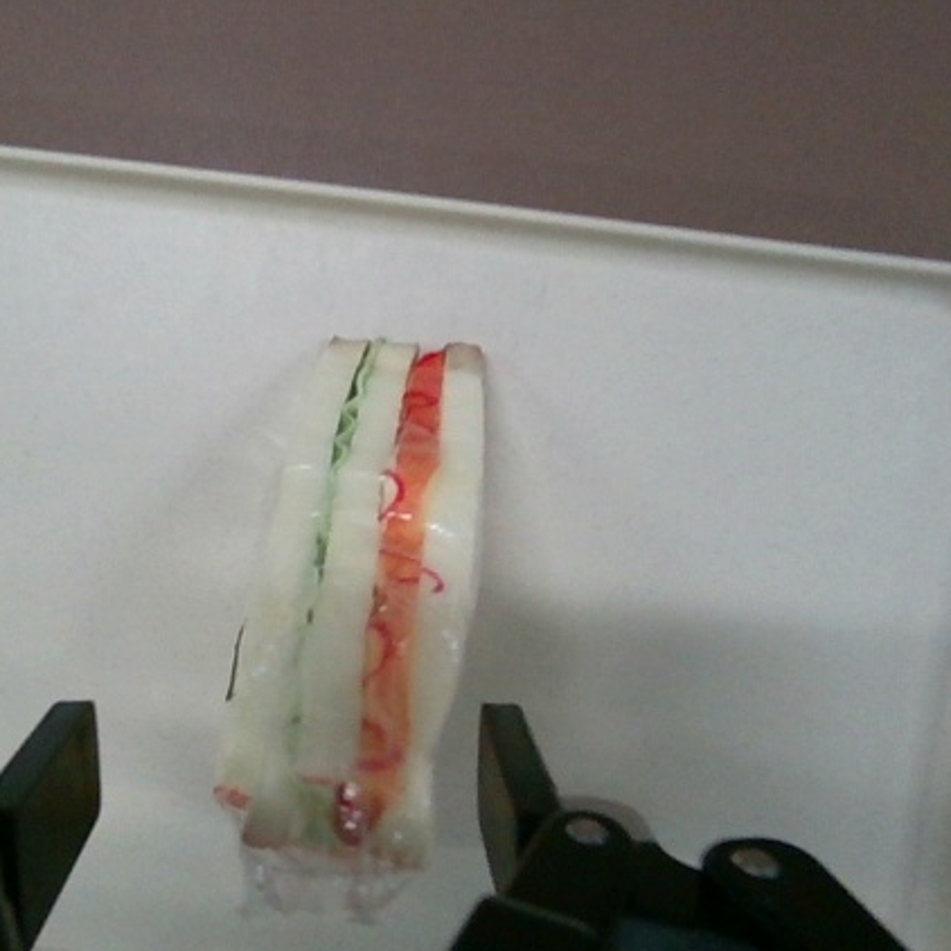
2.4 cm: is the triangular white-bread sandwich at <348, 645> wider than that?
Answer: yep
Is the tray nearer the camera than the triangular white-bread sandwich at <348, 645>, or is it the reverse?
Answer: the triangular white-bread sandwich
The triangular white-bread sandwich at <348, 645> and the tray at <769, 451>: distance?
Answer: 15 cm
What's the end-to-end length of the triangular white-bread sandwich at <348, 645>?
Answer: 13 cm
